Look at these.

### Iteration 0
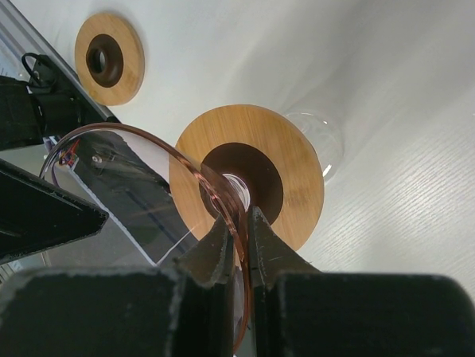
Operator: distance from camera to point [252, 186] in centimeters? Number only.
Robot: 21.2
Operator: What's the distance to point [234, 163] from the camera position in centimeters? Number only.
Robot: 21.6
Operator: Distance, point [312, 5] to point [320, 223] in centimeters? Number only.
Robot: 22.8

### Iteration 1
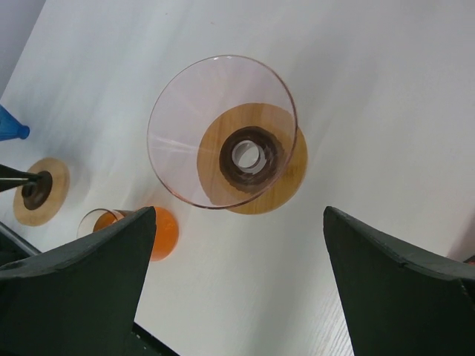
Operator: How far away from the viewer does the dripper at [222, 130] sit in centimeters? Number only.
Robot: 32.0

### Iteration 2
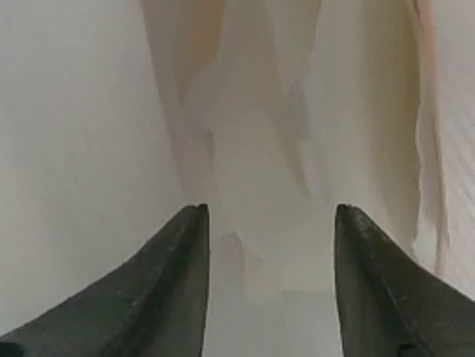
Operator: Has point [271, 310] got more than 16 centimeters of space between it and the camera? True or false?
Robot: True
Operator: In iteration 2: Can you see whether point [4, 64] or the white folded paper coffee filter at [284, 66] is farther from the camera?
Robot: point [4, 64]

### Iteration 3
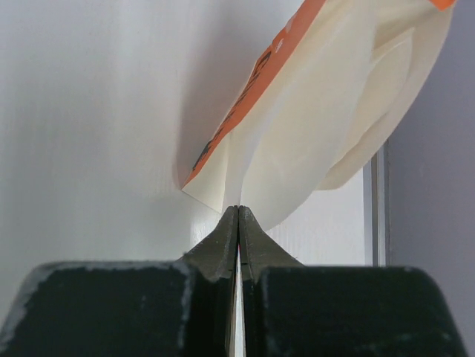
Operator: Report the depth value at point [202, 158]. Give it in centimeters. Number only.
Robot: 19.9
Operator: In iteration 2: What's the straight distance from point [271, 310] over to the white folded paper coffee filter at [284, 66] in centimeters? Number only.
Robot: 13.5
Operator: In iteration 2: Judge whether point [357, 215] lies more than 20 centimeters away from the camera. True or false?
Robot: False

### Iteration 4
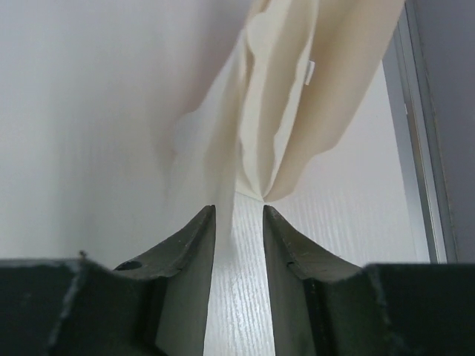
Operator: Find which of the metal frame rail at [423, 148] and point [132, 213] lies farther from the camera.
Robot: metal frame rail at [423, 148]
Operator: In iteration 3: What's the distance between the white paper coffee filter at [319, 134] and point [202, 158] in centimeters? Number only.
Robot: 8.2

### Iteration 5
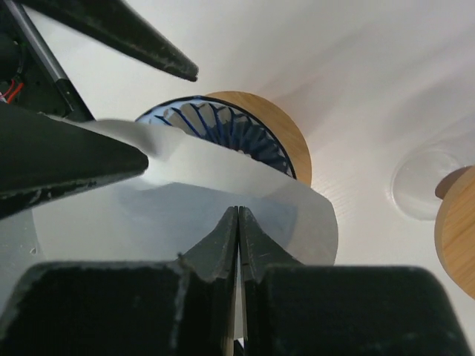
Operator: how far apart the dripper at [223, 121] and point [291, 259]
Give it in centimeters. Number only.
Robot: 8.1
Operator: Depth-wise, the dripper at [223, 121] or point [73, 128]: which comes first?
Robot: point [73, 128]
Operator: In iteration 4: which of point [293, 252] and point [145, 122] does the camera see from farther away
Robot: point [145, 122]
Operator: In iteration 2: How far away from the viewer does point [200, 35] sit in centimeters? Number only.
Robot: 15.6
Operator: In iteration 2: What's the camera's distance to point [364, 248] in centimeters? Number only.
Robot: 11.6
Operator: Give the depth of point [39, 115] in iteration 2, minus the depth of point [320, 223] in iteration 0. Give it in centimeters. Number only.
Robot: -6.5
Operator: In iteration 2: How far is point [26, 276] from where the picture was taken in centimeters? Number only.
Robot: 29.4
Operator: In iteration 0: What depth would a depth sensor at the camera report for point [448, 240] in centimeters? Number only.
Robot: 29.7
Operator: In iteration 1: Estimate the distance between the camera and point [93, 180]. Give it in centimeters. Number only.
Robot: 54.5
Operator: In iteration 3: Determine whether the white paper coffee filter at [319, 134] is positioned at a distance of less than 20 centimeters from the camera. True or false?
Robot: True
